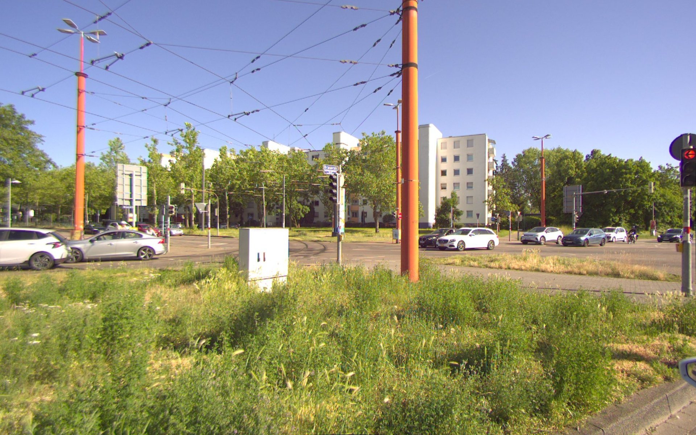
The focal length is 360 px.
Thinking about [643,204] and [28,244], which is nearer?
[28,244]

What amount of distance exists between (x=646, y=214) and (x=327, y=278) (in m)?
81.8

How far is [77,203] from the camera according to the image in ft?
68.4

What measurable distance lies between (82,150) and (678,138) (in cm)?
2608

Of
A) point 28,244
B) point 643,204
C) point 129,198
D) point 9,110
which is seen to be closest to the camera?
point 28,244

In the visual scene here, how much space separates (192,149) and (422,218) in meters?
44.6

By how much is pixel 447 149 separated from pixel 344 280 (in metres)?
70.7

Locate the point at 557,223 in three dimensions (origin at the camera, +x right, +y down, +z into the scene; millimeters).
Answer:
(34750, 560, 60043)

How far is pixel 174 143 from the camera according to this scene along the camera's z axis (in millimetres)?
45123

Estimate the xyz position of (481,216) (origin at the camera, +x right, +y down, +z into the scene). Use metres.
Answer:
(26.22, -0.69, 71.19)

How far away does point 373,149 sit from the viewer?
187ft

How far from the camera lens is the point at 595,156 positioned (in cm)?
7755

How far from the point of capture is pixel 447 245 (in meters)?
24.1

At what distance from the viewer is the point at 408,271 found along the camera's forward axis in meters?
8.78

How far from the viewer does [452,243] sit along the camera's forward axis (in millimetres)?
22963

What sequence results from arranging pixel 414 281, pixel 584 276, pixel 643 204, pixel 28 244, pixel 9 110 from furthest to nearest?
pixel 643 204 > pixel 9 110 > pixel 28 244 > pixel 584 276 > pixel 414 281

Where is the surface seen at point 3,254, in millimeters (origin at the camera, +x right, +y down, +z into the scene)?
(-11637, 1109, 11966)

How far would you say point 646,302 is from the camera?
6191mm

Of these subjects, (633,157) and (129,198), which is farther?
(633,157)

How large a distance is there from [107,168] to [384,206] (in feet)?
150

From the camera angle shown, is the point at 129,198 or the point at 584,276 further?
the point at 129,198

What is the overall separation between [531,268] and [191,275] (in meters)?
10.7

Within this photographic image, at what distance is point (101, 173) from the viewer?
53187 mm
